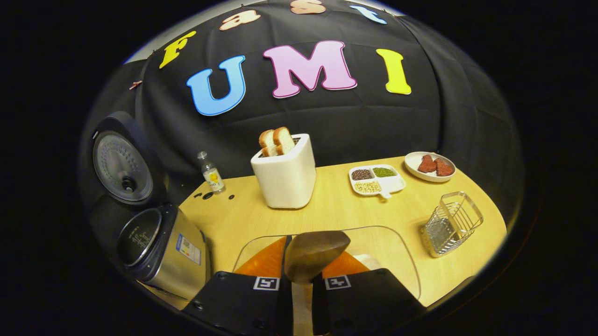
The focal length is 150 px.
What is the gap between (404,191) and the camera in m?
0.352

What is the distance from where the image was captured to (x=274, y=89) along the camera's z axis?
1.700 ft

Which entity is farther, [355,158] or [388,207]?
[355,158]

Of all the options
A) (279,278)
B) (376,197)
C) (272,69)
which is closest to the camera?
(279,278)

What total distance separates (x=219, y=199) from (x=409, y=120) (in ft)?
3.232

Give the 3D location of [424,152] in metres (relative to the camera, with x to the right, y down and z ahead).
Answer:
(0.519, -0.091, 0.456)

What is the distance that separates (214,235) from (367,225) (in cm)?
39.2

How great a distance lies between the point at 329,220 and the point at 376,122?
54.9 centimetres

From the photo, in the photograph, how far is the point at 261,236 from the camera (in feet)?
1.037

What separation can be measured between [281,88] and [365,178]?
19.77 inches

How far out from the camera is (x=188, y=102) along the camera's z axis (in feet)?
1.633

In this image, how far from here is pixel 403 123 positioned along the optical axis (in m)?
0.593

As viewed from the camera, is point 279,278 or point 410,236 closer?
point 279,278

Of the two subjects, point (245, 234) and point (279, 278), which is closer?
point (279, 278)

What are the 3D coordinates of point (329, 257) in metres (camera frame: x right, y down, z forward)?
(0.015, 0.052, 0.067)

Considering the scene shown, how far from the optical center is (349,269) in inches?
3.01

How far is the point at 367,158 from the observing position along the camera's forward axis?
0.680 m

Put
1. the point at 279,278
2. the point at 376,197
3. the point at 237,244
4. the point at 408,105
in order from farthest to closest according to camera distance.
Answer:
the point at 408,105, the point at 376,197, the point at 237,244, the point at 279,278

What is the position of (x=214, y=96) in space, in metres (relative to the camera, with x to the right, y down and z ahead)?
(-0.379, -0.380, 0.500)

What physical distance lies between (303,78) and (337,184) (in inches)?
19.31

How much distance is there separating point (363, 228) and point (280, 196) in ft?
0.727

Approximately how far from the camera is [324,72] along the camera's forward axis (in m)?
0.486

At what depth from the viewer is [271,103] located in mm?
549
